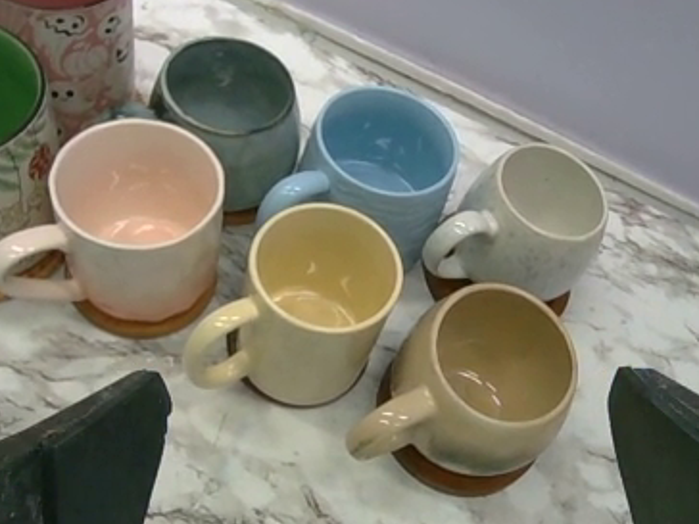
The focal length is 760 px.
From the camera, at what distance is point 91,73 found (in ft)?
1.54

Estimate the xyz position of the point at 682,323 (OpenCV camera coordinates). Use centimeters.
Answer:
(25.6, 4.7, 55.8)

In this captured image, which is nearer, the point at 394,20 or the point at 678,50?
the point at 678,50

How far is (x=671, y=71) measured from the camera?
1.876 feet

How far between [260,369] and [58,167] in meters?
0.15

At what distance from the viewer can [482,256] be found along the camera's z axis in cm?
48.1

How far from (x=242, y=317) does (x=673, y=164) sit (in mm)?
425

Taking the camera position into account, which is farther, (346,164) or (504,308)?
(346,164)

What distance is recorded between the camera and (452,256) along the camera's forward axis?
497 mm

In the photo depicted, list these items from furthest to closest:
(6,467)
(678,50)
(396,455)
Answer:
(678,50), (396,455), (6,467)

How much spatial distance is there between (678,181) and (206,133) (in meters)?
0.42

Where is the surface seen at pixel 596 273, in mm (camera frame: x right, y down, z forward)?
(190, 9, 568)

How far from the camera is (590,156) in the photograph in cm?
64.4

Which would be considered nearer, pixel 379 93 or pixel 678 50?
pixel 379 93

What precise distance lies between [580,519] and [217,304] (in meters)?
0.27

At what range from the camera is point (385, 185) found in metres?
0.50

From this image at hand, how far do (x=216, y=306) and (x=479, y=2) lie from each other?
1.044 feet

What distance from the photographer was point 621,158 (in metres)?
0.65

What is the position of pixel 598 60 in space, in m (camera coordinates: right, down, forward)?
(0.198, -0.161, 0.591)

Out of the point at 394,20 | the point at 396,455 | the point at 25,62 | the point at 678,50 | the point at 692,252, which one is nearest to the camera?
the point at 25,62

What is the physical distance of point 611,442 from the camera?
0.49 meters

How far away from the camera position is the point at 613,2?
0.55 meters

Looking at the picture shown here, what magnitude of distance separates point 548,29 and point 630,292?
21.7 cm
